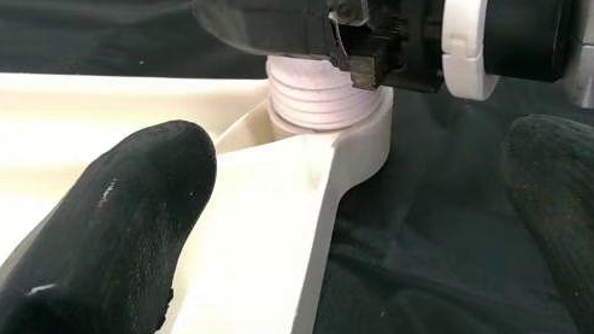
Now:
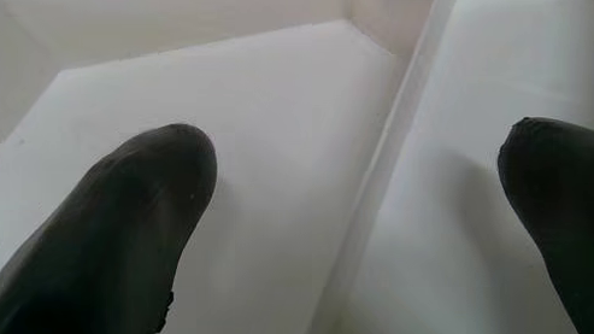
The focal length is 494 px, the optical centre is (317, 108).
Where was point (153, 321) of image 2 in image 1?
on the gripper
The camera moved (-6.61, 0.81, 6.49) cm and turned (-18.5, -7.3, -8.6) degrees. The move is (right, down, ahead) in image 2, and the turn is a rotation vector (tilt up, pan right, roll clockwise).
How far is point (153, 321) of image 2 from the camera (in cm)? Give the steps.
In image 1: it moves with the camera, so can't triangulate
Depth ≈ 7.3 cm
